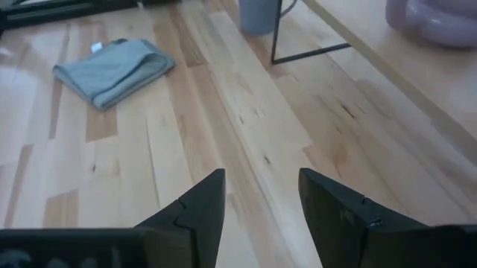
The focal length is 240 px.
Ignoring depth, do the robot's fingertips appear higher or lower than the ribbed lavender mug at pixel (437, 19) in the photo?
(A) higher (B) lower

B

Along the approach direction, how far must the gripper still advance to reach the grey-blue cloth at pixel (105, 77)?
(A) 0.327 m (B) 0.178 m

A

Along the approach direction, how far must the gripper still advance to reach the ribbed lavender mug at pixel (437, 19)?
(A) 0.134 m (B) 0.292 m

A

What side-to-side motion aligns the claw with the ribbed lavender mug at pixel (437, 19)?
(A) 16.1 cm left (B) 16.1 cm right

B

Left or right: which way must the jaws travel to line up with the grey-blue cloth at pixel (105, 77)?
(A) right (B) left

B

